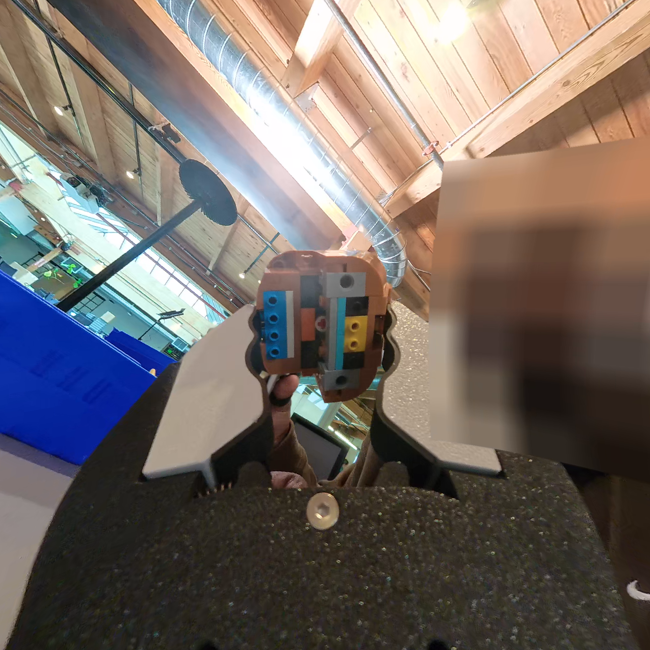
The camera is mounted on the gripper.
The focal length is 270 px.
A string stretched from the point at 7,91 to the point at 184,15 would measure 5.44 m.
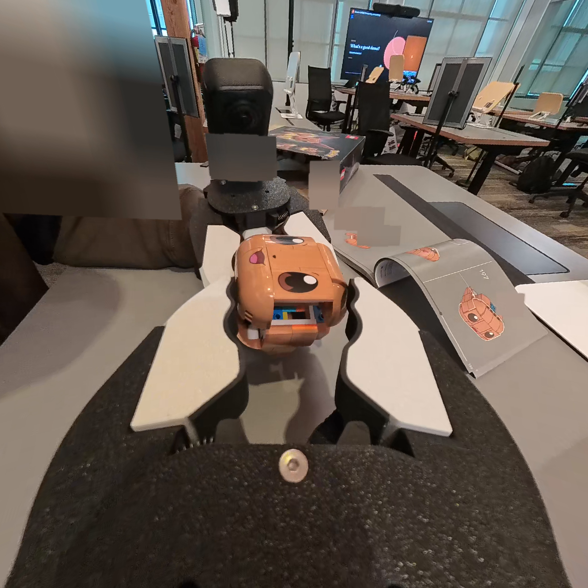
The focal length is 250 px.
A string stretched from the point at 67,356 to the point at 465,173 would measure 4.90 m.
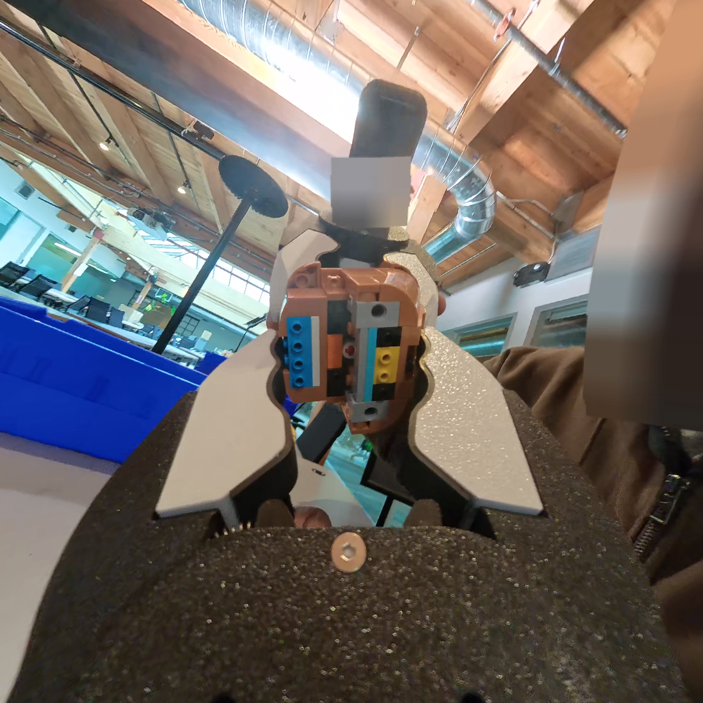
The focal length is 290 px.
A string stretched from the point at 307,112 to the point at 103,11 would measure 1.57 m.
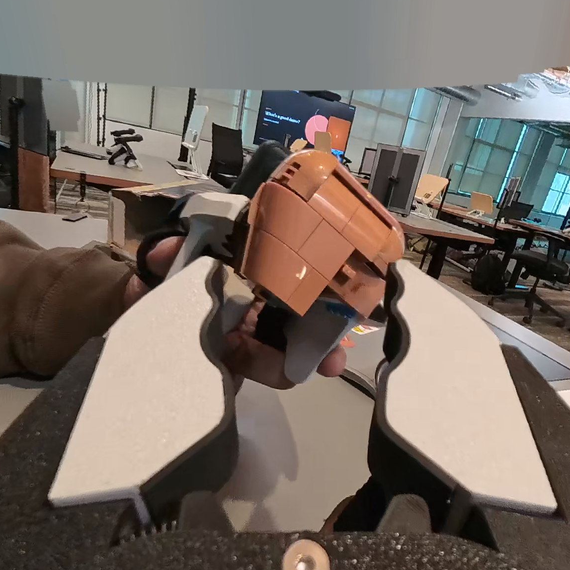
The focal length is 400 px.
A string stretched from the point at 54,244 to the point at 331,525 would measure 0.49 m.
